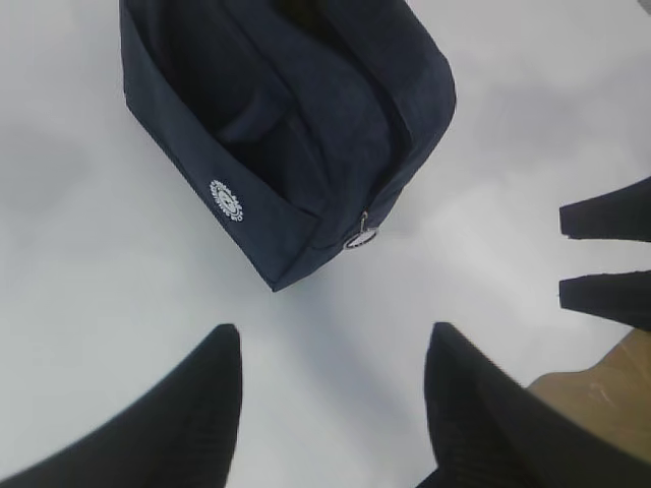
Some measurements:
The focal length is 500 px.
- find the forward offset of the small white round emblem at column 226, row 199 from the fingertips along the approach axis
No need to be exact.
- 207 millimetres.
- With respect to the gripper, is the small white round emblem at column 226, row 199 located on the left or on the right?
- Left.
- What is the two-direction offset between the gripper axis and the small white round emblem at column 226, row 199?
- Left: 68 millimetres; down: 26 millimetres.
